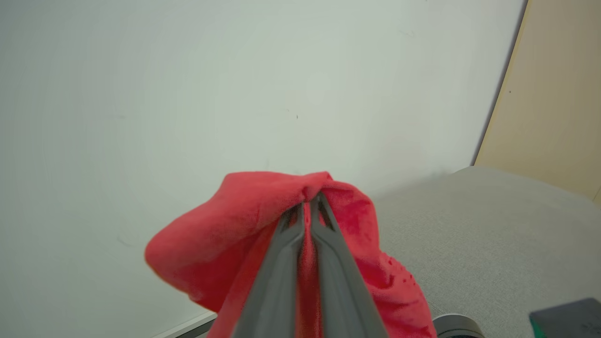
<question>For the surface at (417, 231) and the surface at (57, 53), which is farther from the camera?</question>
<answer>surface at (417, 231)</answer>
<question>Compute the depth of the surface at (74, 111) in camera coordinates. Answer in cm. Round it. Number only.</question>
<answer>34</answer>
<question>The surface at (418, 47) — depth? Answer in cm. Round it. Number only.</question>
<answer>76</answer>
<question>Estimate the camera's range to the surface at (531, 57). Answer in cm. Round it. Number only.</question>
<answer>113</answer>
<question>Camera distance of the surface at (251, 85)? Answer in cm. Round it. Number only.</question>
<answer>49</answer>
